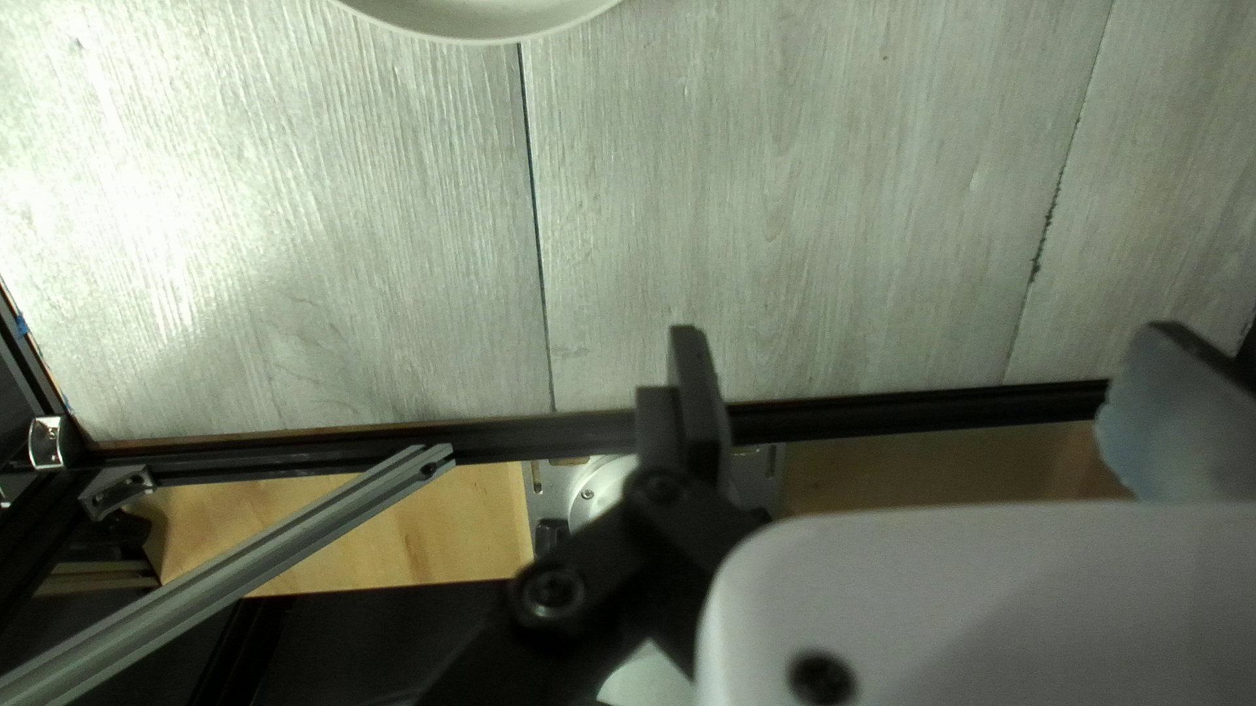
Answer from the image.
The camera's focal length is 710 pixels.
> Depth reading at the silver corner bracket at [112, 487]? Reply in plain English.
Estimated at 17.8 in.
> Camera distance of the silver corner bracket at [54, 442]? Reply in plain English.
The silver corner bracket at [54, 442] sits about 18.2 in away.
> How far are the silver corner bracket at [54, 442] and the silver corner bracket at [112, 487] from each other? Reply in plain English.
~2.1 in
